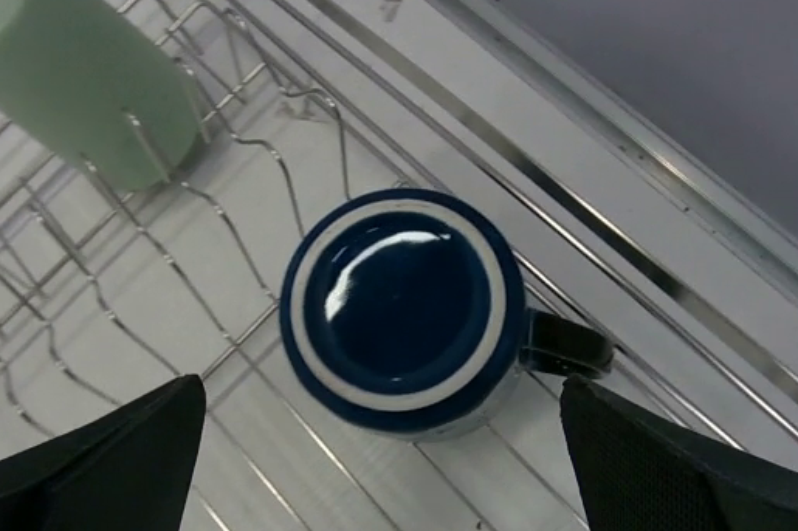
> In this picture, the pale green cup at (x=64, y=58) is left of the gripper or right?
left
> How far are the pincers' tips from the dark blue cup at (x=402, y=307) in cm? A rough figure will do. Leave out the unit.
5
> How far forward of the tool tip is the pale green cup at (x=64, y=58), along the tool axis in cm? A rough figure will do. Leave out the unit.
16
